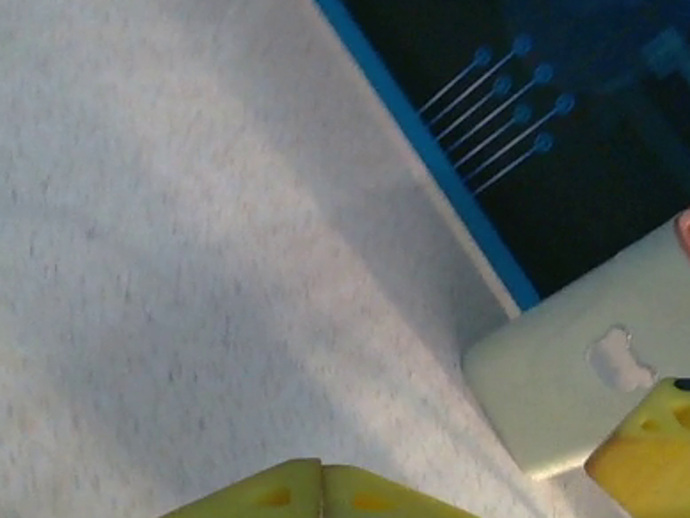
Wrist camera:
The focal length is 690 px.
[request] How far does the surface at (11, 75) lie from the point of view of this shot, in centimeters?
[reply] 42.0 cm
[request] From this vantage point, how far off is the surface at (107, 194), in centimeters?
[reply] 42.2 cm
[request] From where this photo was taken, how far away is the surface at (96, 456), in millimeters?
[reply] 336 mm
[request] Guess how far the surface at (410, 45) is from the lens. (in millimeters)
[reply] 764 mm
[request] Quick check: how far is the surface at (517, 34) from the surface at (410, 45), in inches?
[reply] 4.8 in
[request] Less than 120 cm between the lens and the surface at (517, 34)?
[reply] yep
